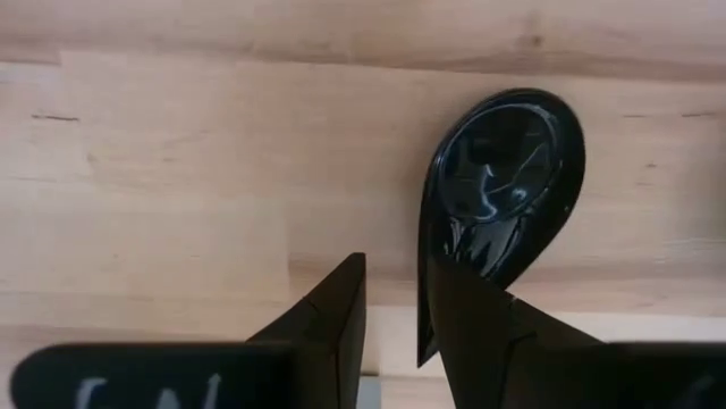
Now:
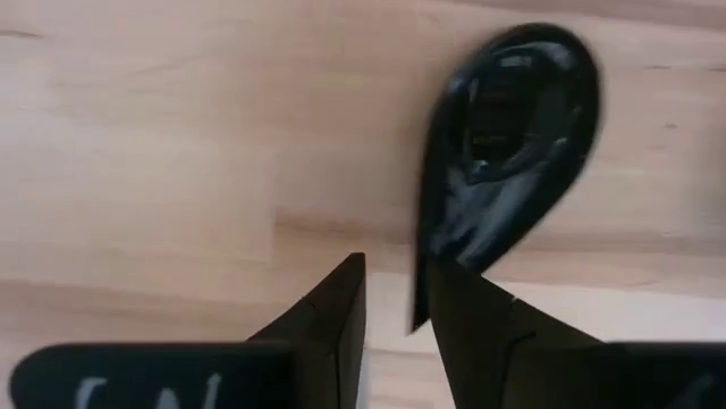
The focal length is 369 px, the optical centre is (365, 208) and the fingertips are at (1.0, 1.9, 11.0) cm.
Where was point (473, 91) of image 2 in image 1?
[463, 145]
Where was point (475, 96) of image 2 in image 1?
[466, 149]
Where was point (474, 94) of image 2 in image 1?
[465, 148]
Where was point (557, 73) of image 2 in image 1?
[540, 130]
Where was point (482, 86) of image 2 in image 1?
[473, 145]
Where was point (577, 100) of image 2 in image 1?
[561, 148]
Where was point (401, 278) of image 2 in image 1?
[408, 311]
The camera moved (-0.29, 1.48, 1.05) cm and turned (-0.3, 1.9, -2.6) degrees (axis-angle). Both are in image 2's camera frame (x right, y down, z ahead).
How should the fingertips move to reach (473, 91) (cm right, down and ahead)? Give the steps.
In image 1: (463, 145)
Lens distortion: small
Corrected for the turn = (463, 145) rotated by (0.3, -1.9, 2.6) degrees = (453, 148)
Shift in y = 148 − 91 = 57 px
Pixels from centre = 148 − 208 = -60 px
Depth = (focal length × move down − pixels from centre × move ahead) ÷ shift = (369 × 1.48 − (-60) × 1.05) ÷ 57 = (546.12 − (-63)) ÷ 57 = 609.12 ÷ 57 = 10.7 cm
Right of the camera = (x − centre x) × depth ÷ focal length = (473 − 365) × 10.7 ÷ 369 = 3.1 cm
Down from the camera = (y − centre y) × depth ÷ focal length = (91 − 208) × 10.7 ÷ 369 = -3.4 cm
Offset = (right, down, depth) − fingertips = (3.1, -3.4, 10.7) − (1.0, 1.9, 11.0) = (2.1, -5.3, -0.3) cm
Between the fingers? no
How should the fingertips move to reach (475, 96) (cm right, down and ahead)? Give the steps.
In image 1: (466, 149)
Lens distortion: small
Corrected for the turn = (466, 149) rotated by (0.3, -1.9, 2.6) degrees = (456, 152)
Shift in y = 152 − 96 = 56 px
Pixels from centre = 152 − 208 = -56 px
Depth = (focal length × move down − pixels from centre × move ahead) ÷ shift = (369 × 1.48 − (-56) × 1.05) ÷ 56 = (546.12 − (-58.8)) ÷ 56 = 604.92 ÷ 56 = 10.8 cm
Right of the camera = (x − centre x) × depth ÷ focal length = (475 − 365) × 10.8 ÷ 369 = 3.2 cm
Down from the camera = (y − centre y) × depth ÷ focal length = (96 − 208) × 10.8 ÷ 369 = -3.3 cm
Offset = (right, down, depth) − fingertips = (3.2, -3.3, 10.8) − (1.0, 1.9, 11.0) = (2.2, -5.2, -0.2) cm
Between the fingers? no
